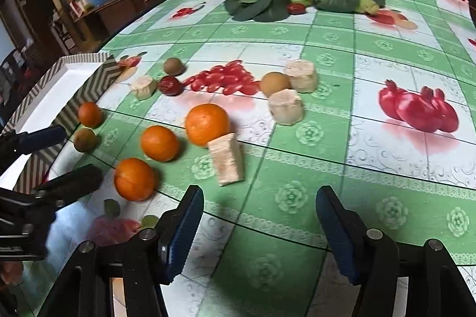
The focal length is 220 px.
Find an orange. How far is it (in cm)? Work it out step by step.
Position in the image: (206, 120)
Opposite edges: (186, 133), (225, 112)
Apparent span = √((225 − 186)² + (133 − 112)²) = 44 px
Real span ≈ 3.2 cm
Depth = focal length × real span / apparent span = 220 × 3.2 / 44 = 16.0 cm
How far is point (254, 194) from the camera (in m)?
0.143
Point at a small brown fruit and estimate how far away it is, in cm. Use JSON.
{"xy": [84, 140], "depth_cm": 18.2}
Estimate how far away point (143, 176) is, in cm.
14.4
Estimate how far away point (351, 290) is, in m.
0.093
